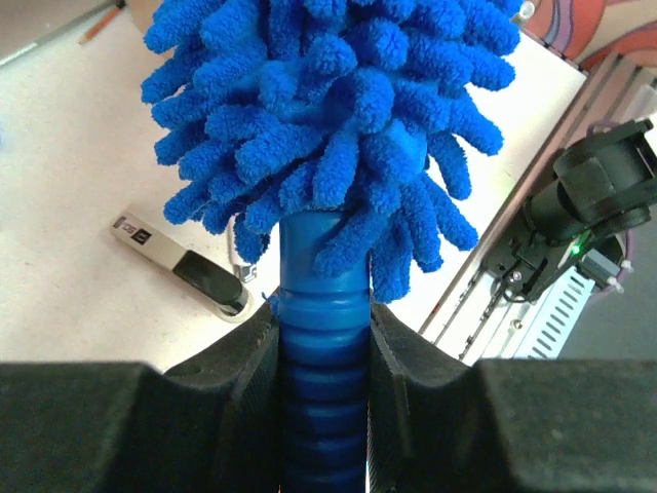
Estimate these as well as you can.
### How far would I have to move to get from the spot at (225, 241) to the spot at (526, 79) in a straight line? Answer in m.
0.447 m.

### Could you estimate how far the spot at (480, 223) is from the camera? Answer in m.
0.459 m.

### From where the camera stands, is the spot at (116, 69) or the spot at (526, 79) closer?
The spot at (116, 69).

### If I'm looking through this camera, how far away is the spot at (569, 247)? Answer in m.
0.447 m.

